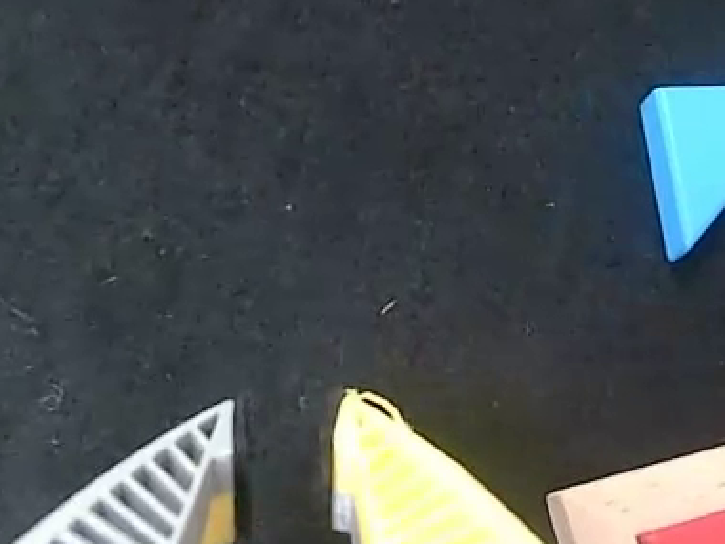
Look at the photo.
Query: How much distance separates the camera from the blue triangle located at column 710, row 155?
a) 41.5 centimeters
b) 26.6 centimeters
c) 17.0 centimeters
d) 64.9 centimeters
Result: c) 17.0 centimeters
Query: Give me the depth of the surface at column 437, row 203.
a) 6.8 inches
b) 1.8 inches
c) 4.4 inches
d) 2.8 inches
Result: a) 6.8 inches
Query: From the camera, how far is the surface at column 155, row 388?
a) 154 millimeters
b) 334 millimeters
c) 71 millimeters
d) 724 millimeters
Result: a) 154 millimeters
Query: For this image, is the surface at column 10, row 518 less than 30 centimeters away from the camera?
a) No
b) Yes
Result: b) Yes
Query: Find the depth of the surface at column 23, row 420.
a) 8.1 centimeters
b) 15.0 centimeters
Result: b) 15.0 centimeters
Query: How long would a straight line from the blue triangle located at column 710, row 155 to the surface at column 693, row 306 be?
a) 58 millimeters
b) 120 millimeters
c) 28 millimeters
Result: c) 28 millimeters
